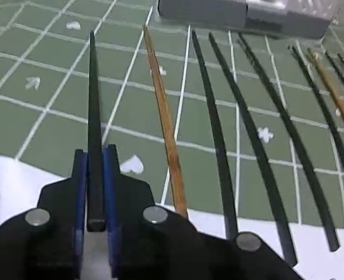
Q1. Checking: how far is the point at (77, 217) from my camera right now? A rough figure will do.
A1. Roughly 8 cm from the viewpoint.

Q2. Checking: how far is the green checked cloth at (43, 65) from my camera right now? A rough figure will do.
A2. Roughly 24 cm from the viewpoint.

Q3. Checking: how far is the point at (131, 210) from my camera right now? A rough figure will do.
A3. Roughly 9 cm from the viewpoint.

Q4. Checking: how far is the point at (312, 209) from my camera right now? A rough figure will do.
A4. Roughly 20 cm from the viewpoint.

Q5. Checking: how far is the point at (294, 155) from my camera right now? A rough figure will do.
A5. Roughly 23 cm from the viewpoint.

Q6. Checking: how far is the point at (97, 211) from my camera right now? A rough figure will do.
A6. Roughly 11 cm from the viewpoint.

